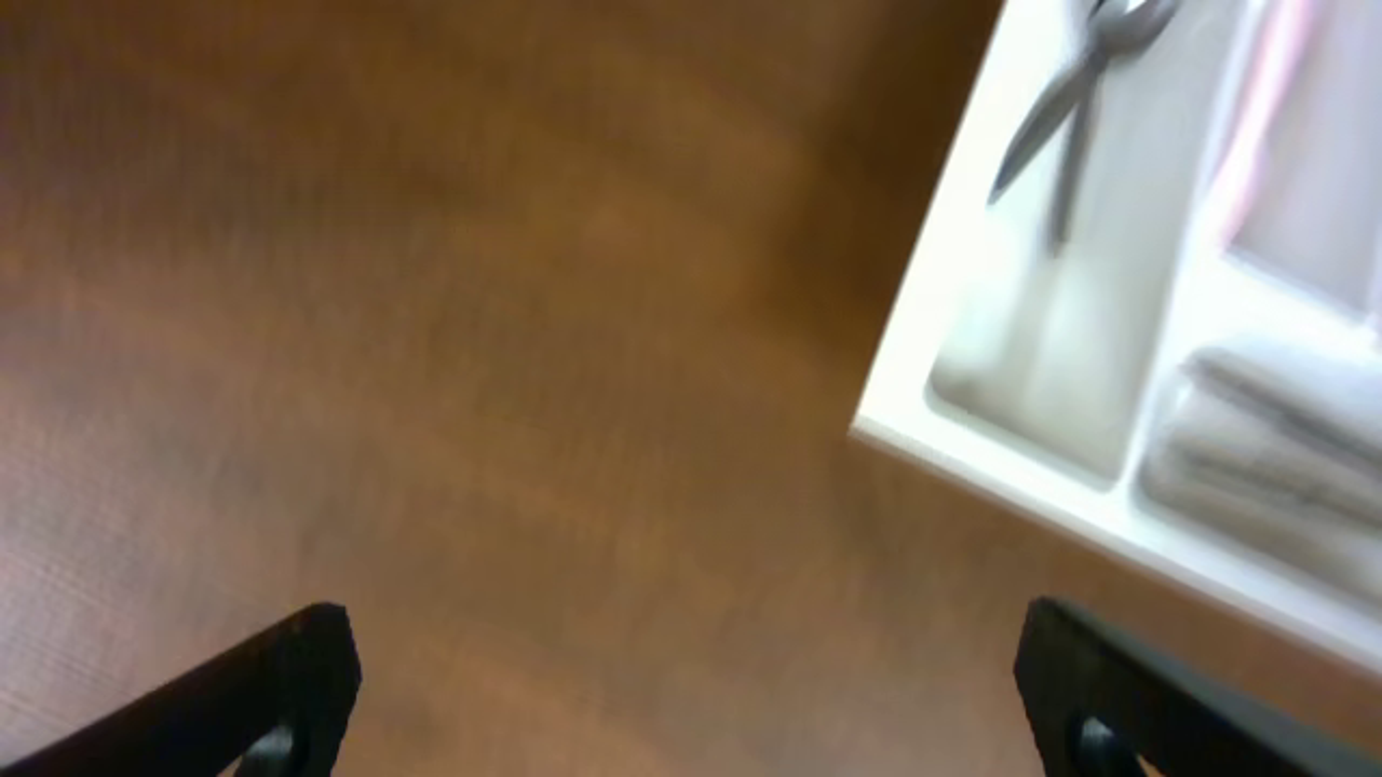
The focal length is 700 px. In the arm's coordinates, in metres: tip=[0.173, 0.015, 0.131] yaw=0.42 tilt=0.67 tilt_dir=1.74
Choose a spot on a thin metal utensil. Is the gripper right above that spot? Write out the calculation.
Thin metal utensil: at (1106, 35)
Spot straight below the gripper: (602, 569)
Error right in the picture ~ 0.210 m
Error up in the picture ~ 0.227 m
Picture right, in the arm's axes = (cos(yaw), sin(yaw)) = (cos(0.42), sin(0.42)) = (0.913, 0.408)
Picture up, in the arm's axes = (-sin(yaw), cos(yaw)) = (-0.408, 0.913)
Move = error right * picture right + error up * picture up = 0.210 * (0.913, 0.408) + 0.227 * (-0.408, 0.913) = (0.099, 0.293) m
New position = tip + move = (0.173, 0.015) + (0.099, 0.293) = (0.272, 0.308) m
Length of the move = sqrt(0.099**2 + 0.293**2) = 0.309 m
Lined up (within 0.02 m)? 0.309 >= 0.02, so no
